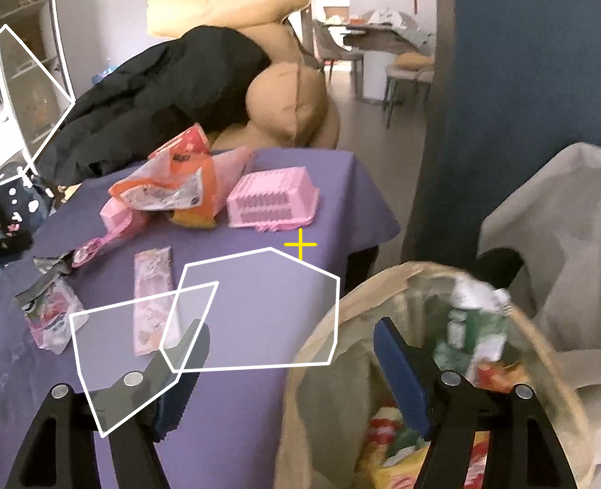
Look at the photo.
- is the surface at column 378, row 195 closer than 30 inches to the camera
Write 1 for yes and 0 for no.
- 1
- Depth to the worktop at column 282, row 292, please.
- 7.9 inches
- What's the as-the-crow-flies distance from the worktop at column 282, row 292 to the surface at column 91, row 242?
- 9.3 inches
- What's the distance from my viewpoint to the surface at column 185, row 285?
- 8.5 inches
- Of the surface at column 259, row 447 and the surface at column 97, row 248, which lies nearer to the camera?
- the surface at column 259, row 447
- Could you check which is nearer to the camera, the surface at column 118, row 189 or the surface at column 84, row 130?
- the surface at column 118, row 189
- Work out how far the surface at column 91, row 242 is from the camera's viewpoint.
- 10.0 inches
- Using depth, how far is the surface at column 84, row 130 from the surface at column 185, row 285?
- 22.5 inches
